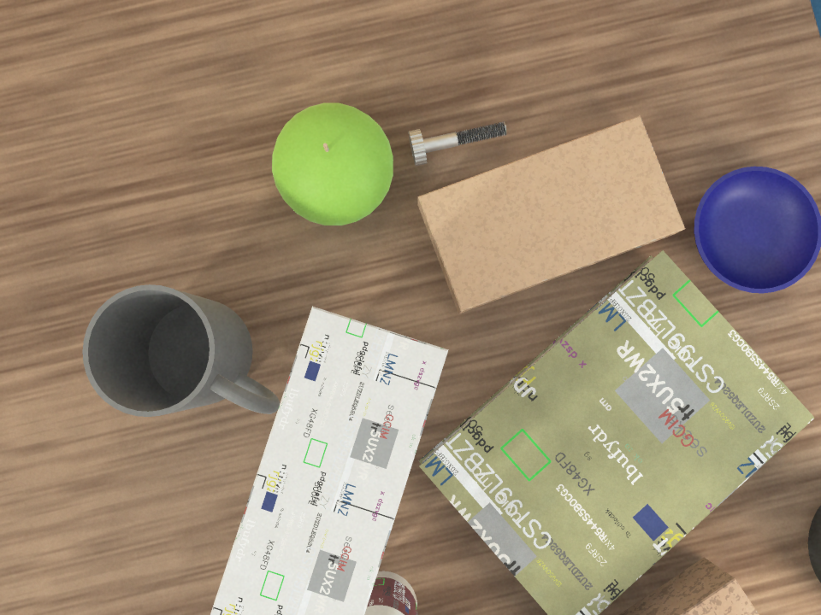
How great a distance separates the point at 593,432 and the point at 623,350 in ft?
0.188

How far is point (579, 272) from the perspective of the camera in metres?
0.530

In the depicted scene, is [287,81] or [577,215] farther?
[287,81]

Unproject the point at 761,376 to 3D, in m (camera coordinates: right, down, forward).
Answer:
(0.231, 0.045, 0.500)

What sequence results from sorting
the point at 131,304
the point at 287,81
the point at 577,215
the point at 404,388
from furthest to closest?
the point at 287,81 → the point at 577,215 → the point at 131,304 → the point at 404,388

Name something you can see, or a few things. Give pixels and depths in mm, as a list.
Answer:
- bolt [451,140]: 520 mm
- bowl [758,230]: 528 mm

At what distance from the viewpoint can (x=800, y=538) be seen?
51.8cm

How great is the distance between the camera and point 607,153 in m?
0.508

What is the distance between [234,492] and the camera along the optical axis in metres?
0.520

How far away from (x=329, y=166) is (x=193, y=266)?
0.445 feet

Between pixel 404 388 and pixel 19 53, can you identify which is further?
pixel 19 53

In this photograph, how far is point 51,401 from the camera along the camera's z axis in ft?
1.721

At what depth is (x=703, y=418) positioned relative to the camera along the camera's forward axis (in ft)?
1.633

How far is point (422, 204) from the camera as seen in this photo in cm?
50.6

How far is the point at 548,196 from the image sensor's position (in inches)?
19.93

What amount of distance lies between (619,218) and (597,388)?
0.373 ft

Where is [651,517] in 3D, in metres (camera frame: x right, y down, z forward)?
(0.156, 0.136, 0.494)

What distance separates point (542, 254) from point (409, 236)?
0.094 metres
